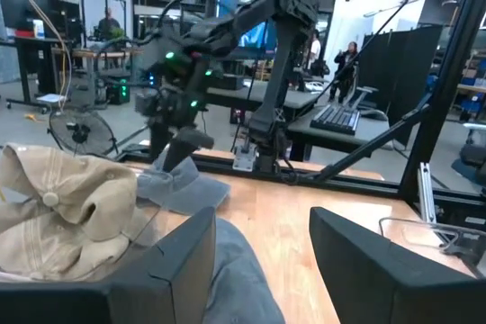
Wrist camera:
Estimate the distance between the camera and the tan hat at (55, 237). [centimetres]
32.4 centimetres

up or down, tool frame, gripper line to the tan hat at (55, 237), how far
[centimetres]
13.1 centimetres down

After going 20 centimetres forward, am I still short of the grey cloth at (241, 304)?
no

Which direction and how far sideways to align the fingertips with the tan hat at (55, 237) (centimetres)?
21.0 centimetres left

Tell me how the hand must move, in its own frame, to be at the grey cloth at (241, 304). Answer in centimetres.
0.1 centimetres left, 19.8 centimetres down, 15.1 centimetres forward

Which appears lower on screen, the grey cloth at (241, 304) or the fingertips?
the grey cloth at (241, 304)

